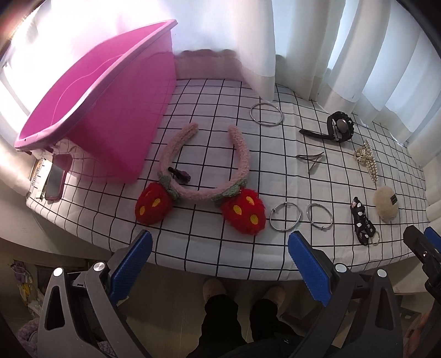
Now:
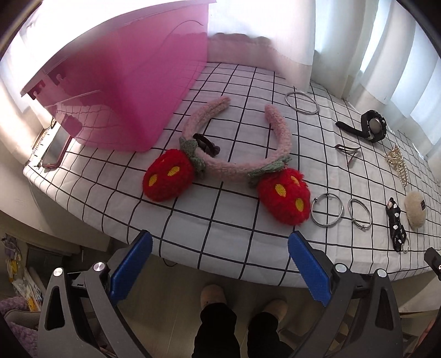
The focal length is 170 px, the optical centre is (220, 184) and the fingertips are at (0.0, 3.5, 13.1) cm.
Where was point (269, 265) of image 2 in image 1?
[236, 264]
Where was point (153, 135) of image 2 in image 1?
[137, 168]
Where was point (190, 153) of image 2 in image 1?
[166, 187]
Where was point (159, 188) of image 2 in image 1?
[147, 216]
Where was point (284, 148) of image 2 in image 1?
[242, 172]
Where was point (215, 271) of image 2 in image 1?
[197, 271]
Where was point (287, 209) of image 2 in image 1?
[243, 223]
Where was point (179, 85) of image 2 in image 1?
[152, 112]
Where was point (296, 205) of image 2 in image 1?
[251, 220]
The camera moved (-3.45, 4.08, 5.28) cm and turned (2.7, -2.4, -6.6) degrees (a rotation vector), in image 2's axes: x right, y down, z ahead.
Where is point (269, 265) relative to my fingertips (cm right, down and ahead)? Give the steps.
Same point in image 1: (236, 264)
Lens distortion: too large to triangulate
Depth by eye: about 16.2 cm
Right of the camera: about 5.2 cm
Down from the camera: about 8.7 cm
From the fingertips = (right, down, depth) - fingertips = (5.2, 8.7, 16.2) - (0.0, 3.5, 13.1) = (5.2, 5.2, 3.1) cm
Would closing now pinch that exact spot? no
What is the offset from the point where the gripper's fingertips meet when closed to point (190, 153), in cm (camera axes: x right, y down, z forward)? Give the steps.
Same point in image 1: (166, 187)
Lens distortion: small
With the camera's turn undone = (166, 187) rotated by (-2.7, 2.4, 6.6) degrees = (173, 189)
Disparity in y = 189 - 153 = 36 px
Pixels from centre = 189 - 184 = 5 px
Depth = (focal length * move down - pixels from centre * move ahead) / disparity = (170 * 4.08 - 5 * 5.28) / 36 = (693.6 - 26.4) / 36 = 667.2 / 36 = 18.5 cm
Right of the camera = (x - centre x) * depth / focal length = (190 - 220) * 18.5 / 170 = -3.3 cm
Down from the camera = (y - centre y) * depth / focal length = (153 - 184) * 18.5 / 170 = -3.4 cm
From the fingertips = (right, down, depth) - fingertips = (-3.3, -3.4, 18.5) - (0.0, 3.5, 13.1) = (-3.3, -6.9, 5.4) cm
Would closing now pinch that exact spot? no
